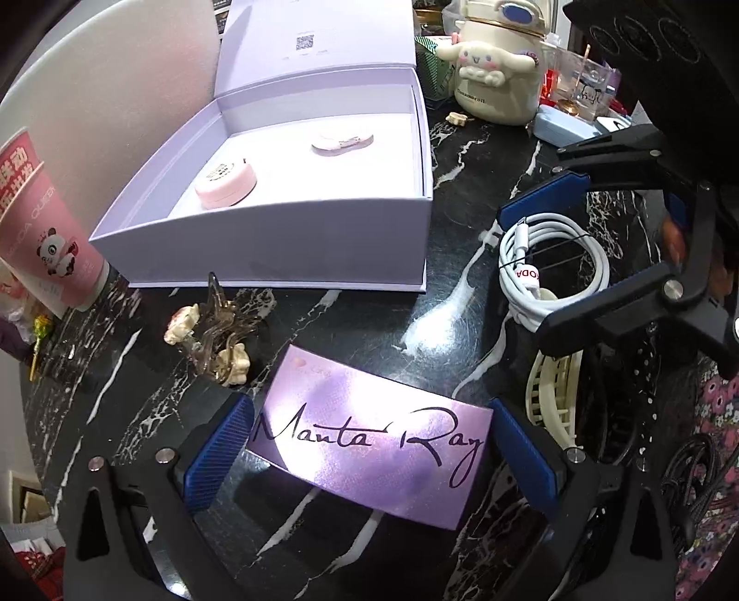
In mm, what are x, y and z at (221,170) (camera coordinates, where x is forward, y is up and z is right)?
(181, 112, -116)

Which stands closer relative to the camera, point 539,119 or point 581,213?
point 581,213

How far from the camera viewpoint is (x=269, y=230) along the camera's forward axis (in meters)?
0.114

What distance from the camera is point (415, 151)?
7.49 inches

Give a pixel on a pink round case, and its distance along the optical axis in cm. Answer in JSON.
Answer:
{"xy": [226, 183], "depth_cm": 17.4}

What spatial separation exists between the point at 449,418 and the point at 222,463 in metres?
0.084

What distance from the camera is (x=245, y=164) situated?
0.598ft

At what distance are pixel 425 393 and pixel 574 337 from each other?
0.059 m

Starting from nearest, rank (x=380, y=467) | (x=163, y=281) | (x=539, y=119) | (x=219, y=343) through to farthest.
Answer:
(x=380, y=467) < (x=219, y=343) < (x=163, y=281) < (x=539, y=119)

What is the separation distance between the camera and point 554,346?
77 mm

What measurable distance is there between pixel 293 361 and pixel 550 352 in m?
0.098

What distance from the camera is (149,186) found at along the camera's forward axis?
0.554 feet

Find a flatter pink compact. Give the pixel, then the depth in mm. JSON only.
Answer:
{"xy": [341, 141], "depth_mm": 201}

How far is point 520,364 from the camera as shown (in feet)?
0.397

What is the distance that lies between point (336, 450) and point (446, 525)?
5.1 centimetres

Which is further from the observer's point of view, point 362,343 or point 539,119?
point 539,119

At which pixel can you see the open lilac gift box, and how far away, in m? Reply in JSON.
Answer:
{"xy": [276, 241], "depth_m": 0.120}

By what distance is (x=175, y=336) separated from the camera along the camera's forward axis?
0.109 meters

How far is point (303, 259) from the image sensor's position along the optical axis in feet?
0.431

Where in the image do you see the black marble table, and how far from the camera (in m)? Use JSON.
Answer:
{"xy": [462, 194], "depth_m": 0.178}

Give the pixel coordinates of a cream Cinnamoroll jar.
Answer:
(499,70)

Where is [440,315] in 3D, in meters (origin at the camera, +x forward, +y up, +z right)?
(0.137, -0.001, 0.036)
